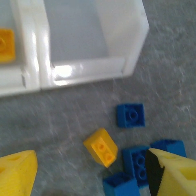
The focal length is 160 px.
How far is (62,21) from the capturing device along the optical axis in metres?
0.222

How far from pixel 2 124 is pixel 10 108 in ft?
0.063

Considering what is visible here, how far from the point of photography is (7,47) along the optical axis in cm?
16.5

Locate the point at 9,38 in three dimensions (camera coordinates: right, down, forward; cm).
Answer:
(-9.5, -6.4, 16.6)

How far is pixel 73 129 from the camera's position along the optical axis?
0.205 meters

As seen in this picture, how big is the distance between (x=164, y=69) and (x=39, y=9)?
230 millimetres

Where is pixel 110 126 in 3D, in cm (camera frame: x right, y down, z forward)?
(1.8, 4.1, 22.8)

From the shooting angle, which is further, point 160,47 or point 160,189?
point 160,47

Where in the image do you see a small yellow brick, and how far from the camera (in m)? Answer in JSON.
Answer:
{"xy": [101, 147], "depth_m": 0.185}

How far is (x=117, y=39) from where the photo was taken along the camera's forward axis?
216mm

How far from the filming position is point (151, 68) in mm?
277

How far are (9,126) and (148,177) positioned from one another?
15.5 centimetres

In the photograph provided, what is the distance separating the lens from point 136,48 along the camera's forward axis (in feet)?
0.634

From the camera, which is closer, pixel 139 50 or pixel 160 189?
pixel 160 189

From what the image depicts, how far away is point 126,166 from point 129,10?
0.638 ft

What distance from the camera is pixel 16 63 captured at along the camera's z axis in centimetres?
18.0

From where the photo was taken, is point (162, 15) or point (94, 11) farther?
point (162, 15)

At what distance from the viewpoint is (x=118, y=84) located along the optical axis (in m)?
0.244
